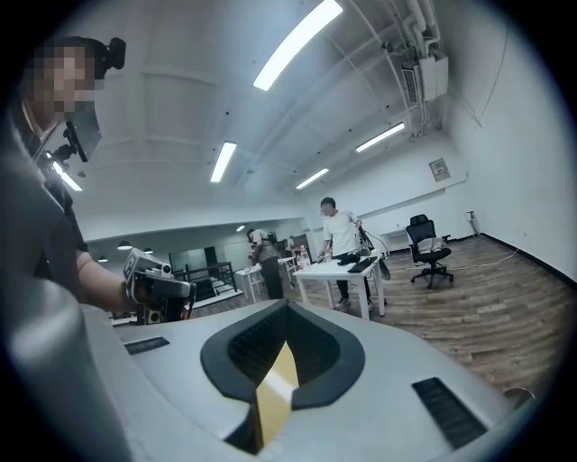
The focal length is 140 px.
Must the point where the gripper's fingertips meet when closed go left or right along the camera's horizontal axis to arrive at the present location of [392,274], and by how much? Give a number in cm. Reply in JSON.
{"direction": "right", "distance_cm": 227.0}

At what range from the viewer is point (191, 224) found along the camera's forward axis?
141.32 inches

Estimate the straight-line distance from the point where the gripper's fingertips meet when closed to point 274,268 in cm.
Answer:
265.3

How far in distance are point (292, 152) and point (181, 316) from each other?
4.23 meters

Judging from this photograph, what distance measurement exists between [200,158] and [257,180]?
2054 millimetres

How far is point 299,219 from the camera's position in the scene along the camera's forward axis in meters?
6.37

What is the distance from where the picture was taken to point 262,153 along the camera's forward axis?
130.09 inches

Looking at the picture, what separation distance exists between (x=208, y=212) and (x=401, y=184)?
612.4cm

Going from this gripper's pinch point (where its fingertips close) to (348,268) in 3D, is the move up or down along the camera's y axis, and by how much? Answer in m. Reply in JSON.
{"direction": "down", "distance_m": 0.340}

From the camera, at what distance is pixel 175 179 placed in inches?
133.60

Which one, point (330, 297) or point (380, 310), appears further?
point (330, 297)

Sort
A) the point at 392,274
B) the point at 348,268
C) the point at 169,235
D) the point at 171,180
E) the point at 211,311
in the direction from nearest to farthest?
1. the point at 348,268
2. the point at 392,274
3. the point at 211,311
4. the point at 171,180
5. the point at 169,235

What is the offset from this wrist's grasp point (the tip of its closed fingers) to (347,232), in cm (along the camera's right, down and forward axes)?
(88.8, -1.1, 174.9)

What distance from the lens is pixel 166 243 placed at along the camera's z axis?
21.026 feet

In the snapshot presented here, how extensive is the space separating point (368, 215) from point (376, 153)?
84.33 inches

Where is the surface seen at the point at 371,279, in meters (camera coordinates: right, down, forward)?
(1.880, 1.093, 2.605)

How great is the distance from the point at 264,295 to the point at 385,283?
9.264 feet

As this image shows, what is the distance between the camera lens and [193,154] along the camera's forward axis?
9.535 ft

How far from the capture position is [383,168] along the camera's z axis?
3.72 meters

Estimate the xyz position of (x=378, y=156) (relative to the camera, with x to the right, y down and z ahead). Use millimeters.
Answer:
(3110, -2460, 3773)

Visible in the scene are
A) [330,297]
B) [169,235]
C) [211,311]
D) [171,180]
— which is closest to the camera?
[330,297]

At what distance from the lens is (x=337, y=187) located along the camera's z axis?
5.10 m

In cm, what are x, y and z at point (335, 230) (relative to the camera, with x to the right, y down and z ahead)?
(73.8, 1.7, 195.4)

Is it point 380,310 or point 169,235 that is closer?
point 380,310

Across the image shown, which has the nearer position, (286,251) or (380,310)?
(380,310)

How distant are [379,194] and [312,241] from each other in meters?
3.41

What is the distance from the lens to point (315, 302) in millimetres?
2389
